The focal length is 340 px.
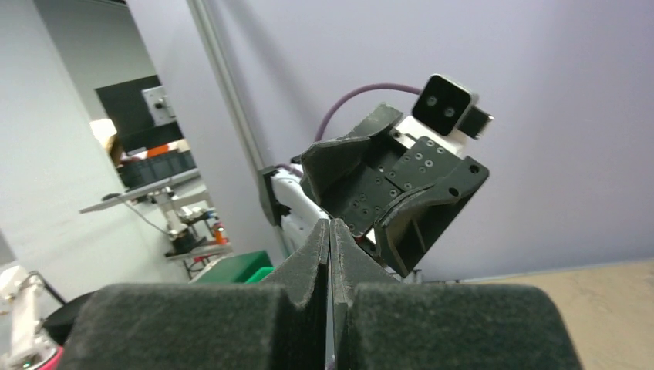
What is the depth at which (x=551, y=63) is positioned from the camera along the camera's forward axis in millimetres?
582

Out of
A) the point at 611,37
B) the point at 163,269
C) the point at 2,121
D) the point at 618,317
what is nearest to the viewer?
the point at 618,317

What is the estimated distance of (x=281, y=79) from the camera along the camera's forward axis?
735 millimetres

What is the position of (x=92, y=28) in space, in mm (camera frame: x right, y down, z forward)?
(-2095, -1416, 2881)

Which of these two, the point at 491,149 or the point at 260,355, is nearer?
the point at 260,355

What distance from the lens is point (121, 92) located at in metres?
1.091

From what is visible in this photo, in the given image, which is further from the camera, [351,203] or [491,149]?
[491,149]

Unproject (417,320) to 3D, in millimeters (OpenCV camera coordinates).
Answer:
(8, 12, 32)

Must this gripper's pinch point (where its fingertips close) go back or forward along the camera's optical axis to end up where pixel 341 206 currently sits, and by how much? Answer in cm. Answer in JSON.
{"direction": "forward", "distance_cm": 10.5}

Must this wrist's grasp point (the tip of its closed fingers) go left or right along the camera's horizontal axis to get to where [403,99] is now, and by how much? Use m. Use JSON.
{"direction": "right", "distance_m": 0.143}

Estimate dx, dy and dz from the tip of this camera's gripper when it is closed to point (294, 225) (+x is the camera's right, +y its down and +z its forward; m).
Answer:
(-0.063, 0.044, 0.416)

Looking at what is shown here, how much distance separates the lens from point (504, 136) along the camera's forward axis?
64.1 cm

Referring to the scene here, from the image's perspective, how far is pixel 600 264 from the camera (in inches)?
24.56

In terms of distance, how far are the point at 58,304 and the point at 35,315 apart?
1.658 m

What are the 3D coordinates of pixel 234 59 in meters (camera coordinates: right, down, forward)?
(-0.223, -0.297, 0.756)

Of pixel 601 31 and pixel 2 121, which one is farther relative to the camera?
pixel 2 121

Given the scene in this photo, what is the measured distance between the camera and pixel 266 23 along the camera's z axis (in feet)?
2.318

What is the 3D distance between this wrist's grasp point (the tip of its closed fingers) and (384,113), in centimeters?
15.1

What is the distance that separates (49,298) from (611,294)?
2691 millimetres

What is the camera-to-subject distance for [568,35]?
56.2 cm

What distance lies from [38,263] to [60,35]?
1782 mm

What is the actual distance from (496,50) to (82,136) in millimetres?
3058

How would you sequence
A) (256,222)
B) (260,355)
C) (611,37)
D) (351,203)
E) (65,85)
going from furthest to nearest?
(65,85) → (256,222) → (611,37) → (351,203) → (260,355)

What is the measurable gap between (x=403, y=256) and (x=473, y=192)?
6.7cm

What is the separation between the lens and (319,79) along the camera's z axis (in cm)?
71.0

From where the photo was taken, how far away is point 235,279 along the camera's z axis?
842mm

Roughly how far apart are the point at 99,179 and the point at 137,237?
573 millimetres
